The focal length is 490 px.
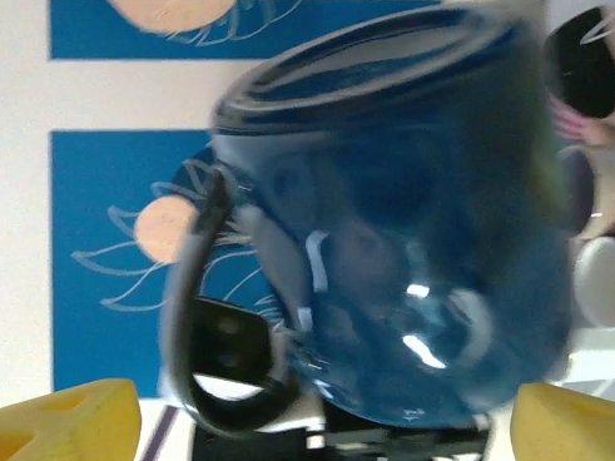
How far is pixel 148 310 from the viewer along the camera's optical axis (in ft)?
2.48

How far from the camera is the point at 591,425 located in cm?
7.1

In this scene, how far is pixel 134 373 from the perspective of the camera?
2.472 ft

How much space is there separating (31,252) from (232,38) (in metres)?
0.45

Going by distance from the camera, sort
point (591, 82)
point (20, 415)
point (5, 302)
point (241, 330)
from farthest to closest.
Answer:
1. point (5, 302)
2. point (591, 82)
3. point (241, 330)
4. point (20, 415)

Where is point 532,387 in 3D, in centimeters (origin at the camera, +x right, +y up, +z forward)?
(4.0, -2.8, 8.6)

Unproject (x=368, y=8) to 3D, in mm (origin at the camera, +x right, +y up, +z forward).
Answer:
(97, 349, 765)

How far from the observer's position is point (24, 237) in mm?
754

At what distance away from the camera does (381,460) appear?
236 millimetres

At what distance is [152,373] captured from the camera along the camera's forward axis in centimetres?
75.4

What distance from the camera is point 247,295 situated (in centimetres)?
75.2

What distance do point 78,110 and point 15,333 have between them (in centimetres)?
35.2

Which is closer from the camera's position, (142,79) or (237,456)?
(237,456)

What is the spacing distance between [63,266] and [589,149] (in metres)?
0.71

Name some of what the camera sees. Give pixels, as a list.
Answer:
- mug (397, 216)

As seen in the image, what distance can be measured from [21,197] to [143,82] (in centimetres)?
25.5

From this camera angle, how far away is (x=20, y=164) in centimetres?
75.4

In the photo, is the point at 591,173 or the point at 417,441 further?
the point at 591,173
